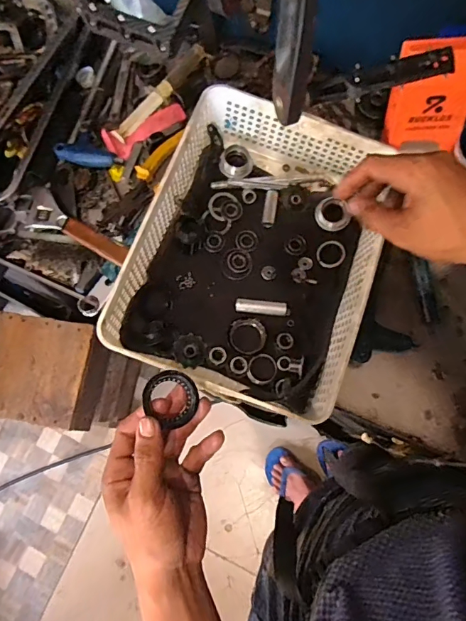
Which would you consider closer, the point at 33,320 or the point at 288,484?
the point at 33,320

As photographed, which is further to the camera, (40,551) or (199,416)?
(40,551)

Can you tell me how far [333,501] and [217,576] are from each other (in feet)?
3.085

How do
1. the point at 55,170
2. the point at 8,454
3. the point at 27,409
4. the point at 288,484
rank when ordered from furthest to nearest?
the point at 8,454 → the point at 288,484 → the point at 27,409 → the point at 55,170

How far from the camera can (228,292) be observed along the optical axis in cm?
52.7

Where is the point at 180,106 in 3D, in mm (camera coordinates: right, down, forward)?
(-76, -292, 626)

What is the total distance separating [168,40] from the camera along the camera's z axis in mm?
297

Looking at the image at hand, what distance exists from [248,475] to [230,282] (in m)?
0.943

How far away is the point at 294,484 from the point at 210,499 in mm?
257

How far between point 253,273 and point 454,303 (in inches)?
9.76

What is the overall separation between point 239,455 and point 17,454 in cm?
71.0

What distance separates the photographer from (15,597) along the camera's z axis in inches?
50.72

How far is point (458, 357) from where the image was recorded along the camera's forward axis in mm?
514

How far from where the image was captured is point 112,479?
1.217 ft

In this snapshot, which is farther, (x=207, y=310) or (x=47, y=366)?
(x=47, y=366)

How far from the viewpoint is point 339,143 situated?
51.9 cm

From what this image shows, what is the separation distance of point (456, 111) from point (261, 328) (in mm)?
312

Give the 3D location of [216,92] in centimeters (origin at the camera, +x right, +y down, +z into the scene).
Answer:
(-2.0, -25.5, 51.2)

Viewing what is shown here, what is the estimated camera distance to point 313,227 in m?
0.552

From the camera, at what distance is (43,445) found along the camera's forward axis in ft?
4.559

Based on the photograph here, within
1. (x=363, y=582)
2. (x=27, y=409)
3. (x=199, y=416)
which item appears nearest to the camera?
(x=363, y=582)

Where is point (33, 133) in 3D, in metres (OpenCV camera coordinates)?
(-0.279, -0.246, 0.611)

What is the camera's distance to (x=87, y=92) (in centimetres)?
65.0
